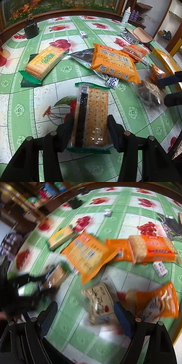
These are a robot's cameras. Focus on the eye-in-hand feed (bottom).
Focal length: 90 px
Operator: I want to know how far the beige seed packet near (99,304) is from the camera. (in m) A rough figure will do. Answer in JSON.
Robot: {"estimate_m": 0.13}
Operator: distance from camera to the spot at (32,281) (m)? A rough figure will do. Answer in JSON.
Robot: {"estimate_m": 0.19}
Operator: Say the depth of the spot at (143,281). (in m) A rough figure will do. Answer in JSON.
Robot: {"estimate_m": 0.14}
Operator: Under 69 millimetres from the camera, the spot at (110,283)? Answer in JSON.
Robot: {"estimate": false}
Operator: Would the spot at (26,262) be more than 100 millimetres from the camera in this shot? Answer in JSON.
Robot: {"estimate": true}
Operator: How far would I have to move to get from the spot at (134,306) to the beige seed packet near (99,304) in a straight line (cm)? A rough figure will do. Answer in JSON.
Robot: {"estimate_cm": 7}
